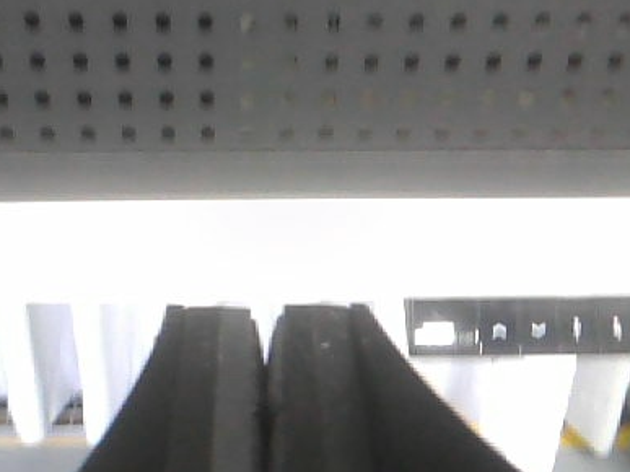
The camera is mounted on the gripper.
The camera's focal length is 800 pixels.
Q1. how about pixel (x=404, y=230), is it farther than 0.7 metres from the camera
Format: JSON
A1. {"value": false}

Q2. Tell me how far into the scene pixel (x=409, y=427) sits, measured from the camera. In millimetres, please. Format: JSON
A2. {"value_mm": 85}

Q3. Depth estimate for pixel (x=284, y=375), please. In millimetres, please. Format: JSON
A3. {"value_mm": 93}

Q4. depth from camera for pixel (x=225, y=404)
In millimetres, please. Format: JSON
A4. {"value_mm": 89}

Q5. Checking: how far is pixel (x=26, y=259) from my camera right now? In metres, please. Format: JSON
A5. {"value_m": 0.323}

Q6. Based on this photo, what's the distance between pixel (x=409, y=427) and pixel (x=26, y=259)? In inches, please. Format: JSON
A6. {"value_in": 10.6}

